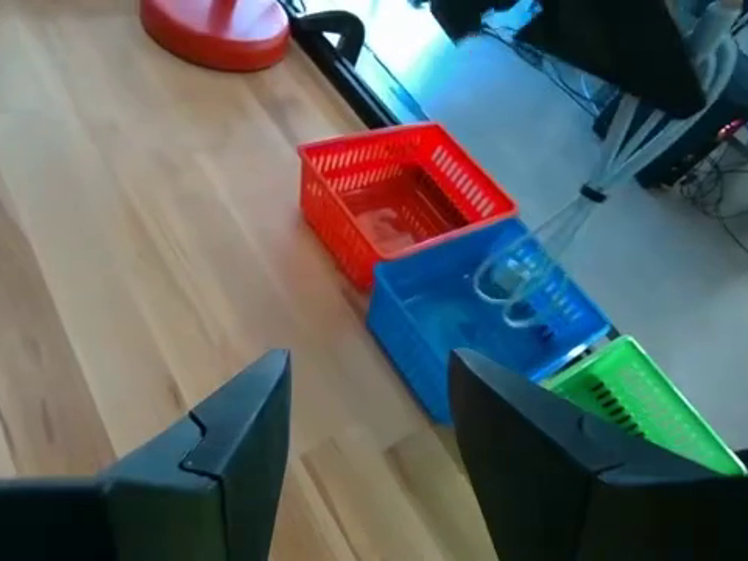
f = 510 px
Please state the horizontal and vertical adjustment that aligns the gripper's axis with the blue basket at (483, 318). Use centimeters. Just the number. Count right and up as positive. +11.1, -11.2
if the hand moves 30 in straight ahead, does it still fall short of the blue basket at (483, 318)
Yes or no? No
